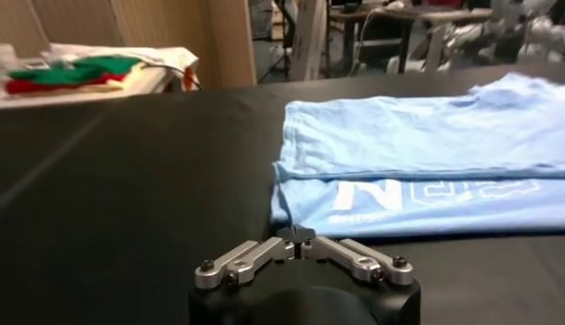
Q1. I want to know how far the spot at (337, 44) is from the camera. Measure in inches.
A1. Its depth is about 95.5in.

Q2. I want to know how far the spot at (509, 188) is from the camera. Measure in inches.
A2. Its depth is about 10.7in.

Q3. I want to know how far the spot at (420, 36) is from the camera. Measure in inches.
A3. Its depth is about 118.5in.

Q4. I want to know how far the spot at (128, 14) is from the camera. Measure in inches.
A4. Its depth is about 59.0in.

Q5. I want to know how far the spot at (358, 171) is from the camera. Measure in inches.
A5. Its depth is about 11.7in.

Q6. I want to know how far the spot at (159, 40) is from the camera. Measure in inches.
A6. Its depth is about 64.4in.

